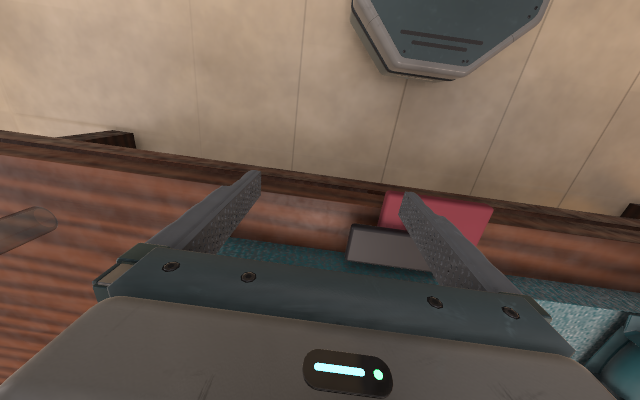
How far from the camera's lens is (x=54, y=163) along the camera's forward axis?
0.495 m

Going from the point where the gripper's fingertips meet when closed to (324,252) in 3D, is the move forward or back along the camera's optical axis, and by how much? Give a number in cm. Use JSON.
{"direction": "forward", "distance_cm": 33.3}

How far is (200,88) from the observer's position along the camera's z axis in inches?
39.47

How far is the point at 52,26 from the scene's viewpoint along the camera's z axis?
3.070 feet

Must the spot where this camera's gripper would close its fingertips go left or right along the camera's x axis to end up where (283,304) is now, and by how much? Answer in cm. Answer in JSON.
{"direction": "left", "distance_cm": 2.0}

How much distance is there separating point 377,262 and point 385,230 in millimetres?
79

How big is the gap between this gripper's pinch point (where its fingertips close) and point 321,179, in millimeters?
390

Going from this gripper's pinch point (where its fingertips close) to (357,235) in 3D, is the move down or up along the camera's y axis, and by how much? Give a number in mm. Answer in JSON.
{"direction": "down", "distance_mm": 80}

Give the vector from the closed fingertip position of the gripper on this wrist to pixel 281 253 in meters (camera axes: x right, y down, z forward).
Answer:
(-0.098, 0.127, 0.308)

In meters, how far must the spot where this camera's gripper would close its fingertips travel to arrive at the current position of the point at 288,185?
0.355

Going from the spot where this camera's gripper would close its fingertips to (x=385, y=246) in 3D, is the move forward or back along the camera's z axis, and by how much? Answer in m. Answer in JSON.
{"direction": "forward", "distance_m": 0.271}

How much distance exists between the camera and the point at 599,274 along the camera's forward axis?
0.544m

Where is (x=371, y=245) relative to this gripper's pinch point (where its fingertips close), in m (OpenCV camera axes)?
(0.098, 0.102, 0.272)

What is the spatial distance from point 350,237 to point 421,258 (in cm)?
16.0

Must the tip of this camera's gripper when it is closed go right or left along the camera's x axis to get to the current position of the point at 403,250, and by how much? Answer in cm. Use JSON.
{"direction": "right", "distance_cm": 16.6}

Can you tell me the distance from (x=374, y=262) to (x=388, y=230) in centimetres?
8.1

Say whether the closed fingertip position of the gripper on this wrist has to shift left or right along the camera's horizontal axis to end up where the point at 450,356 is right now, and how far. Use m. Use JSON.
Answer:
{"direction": "right", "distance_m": 0.021}

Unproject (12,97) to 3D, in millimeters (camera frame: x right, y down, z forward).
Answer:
(-1424, -475, 1054)

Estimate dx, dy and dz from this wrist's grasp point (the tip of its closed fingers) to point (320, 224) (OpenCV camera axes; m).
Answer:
(-0.009, 0.063, 0.317)

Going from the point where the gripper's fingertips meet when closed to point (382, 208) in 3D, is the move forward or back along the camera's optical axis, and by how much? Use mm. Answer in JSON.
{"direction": "forward", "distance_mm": 279}
